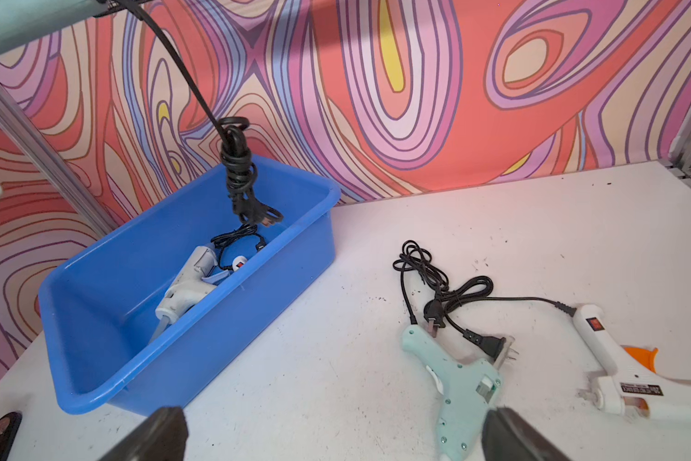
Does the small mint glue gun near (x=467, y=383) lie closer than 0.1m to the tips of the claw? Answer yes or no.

no

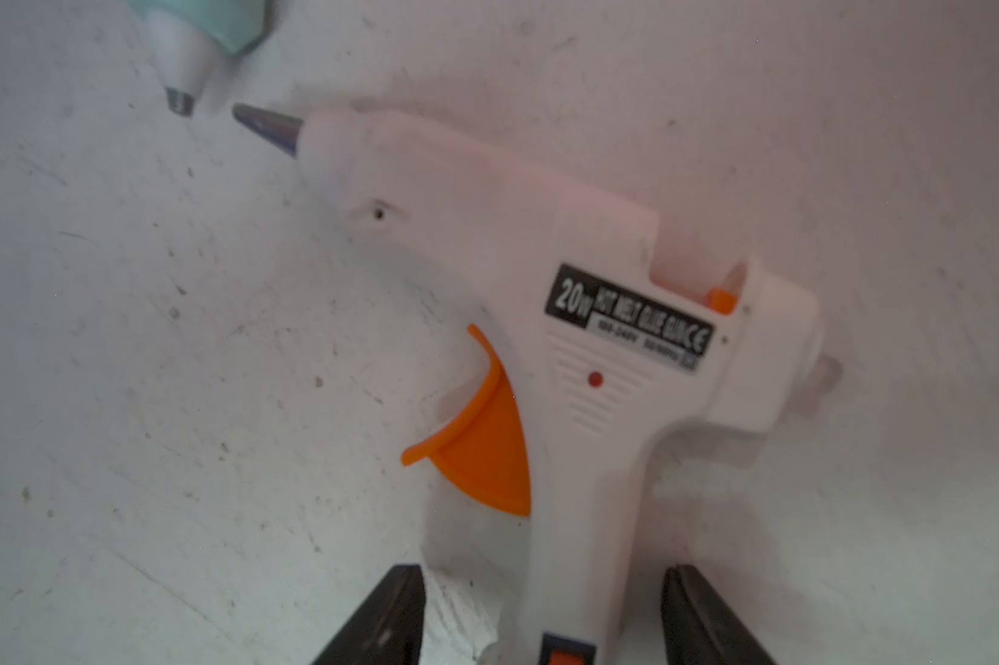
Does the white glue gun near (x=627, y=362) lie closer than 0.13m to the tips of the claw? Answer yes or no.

yes

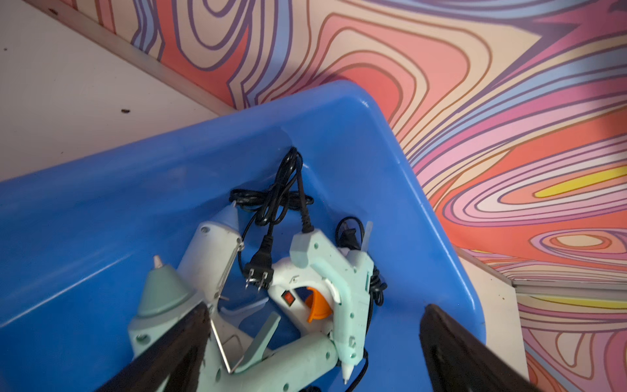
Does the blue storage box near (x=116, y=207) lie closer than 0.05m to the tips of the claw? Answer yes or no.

no

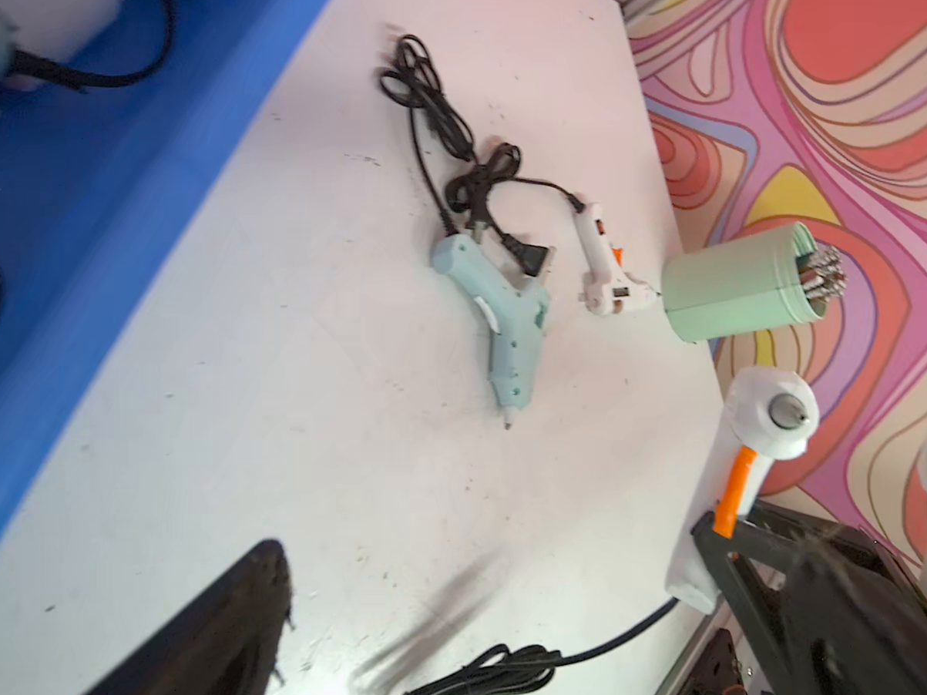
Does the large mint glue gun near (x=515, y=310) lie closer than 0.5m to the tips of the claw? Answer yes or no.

yes

